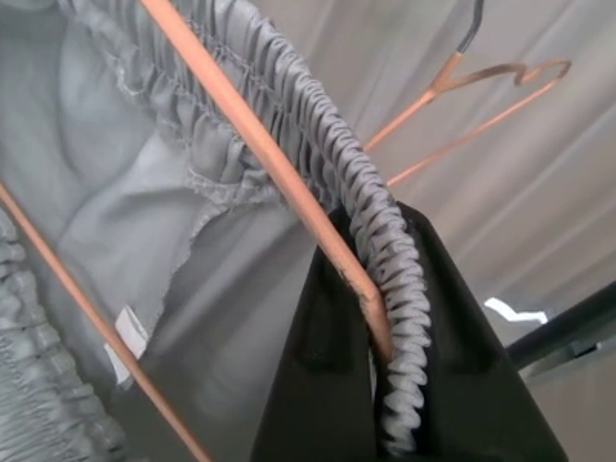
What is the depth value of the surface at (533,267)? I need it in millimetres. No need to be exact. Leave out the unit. 1317
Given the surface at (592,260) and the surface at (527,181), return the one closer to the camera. surface at (527,181)
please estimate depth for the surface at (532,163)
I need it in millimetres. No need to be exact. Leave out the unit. 1029
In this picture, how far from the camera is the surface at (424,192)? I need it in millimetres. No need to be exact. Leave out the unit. 1128
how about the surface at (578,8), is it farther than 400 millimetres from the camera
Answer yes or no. yes
